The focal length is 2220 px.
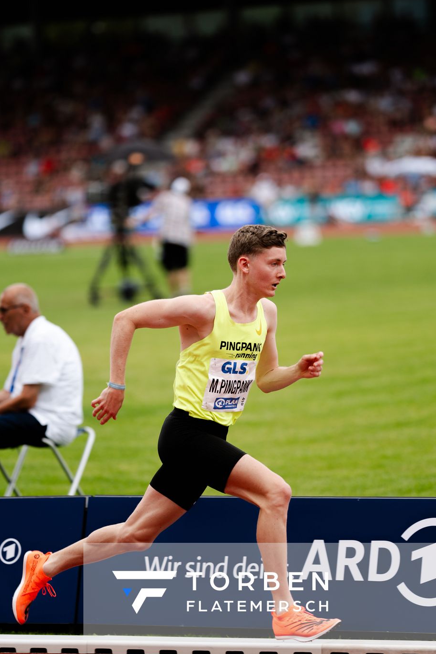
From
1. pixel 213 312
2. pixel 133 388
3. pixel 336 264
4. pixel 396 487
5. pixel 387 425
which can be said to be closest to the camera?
pixel 213 312

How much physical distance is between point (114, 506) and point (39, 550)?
22.1 inches

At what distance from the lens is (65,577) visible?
13.1 metres

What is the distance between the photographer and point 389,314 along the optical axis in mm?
36180

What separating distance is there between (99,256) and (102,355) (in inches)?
1372

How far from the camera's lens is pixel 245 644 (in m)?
12.1

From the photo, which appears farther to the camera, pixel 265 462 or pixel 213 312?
pixel 265 462

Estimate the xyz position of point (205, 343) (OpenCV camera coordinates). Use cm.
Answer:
(-6, 8, 1137)

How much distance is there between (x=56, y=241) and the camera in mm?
72696

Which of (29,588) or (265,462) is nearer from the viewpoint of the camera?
(29,588)

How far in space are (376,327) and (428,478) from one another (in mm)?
15330

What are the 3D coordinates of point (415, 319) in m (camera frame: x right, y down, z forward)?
(3.12, -0.12, 35.08)

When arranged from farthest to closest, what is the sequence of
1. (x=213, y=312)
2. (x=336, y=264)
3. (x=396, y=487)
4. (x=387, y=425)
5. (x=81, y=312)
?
(x=336, y=264)
(x=81, y=312)
(x=387, y=425)
(x=396, y=487)
(x=213, y=312)

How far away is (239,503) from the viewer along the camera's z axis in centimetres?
1285

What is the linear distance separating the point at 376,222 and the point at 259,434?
54622 millimetres

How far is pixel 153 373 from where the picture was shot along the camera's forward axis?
95.6ft

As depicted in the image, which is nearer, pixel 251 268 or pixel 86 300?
pixel 251 268

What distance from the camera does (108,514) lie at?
13.1 meters

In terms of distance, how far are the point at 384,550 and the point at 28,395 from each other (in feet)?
14.4

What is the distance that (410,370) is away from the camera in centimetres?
2762

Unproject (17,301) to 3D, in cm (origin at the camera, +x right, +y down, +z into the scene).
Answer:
(-146, -19, 1624)

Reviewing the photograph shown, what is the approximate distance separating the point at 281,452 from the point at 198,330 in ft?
32.1

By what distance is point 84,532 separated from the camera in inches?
518
